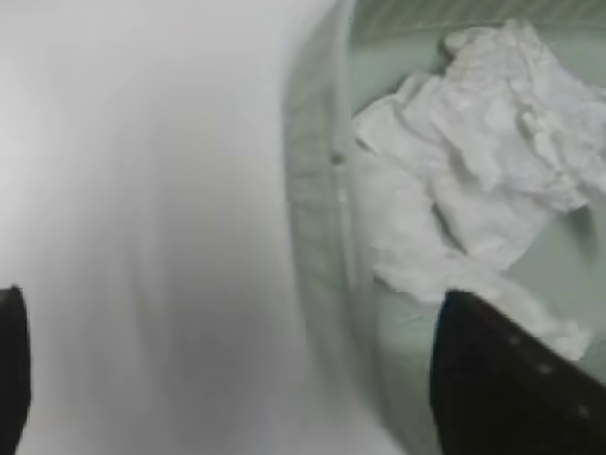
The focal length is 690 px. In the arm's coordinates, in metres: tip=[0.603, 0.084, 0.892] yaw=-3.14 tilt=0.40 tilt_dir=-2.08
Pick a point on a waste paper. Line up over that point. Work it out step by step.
Waste paper: at (492, 143)
Where the gripper would land: (151, 243)
Error right in the image ~ 0.126 m
Error up in the image ~ 0.038 m
Image right, in the arm's axes = (cos(yaw), sin(yaw)) = (cos(-3.14), sin(-3.14)) = (-1.000, -0.002)
Image up, in the arm's axes = (-sin(yaw), cos(yaw)) = (0.002, -1.000)
Move = error right * image right + error up * image up = 0.126 * (-1.000, -0.002) + 0.038 * (0.002, -1.000) = (-0.126, -0.038) m
Target = tip + move = (0.603, 0.084) + (-0.126, -0.038) = (0.477, 0.046) m
Distance to move = sqrt((-0.126)**2 + (-0.038)**2) = 0.132 m
Lined up already (within 0.02 m)? 0.132 >= 0.02, so no
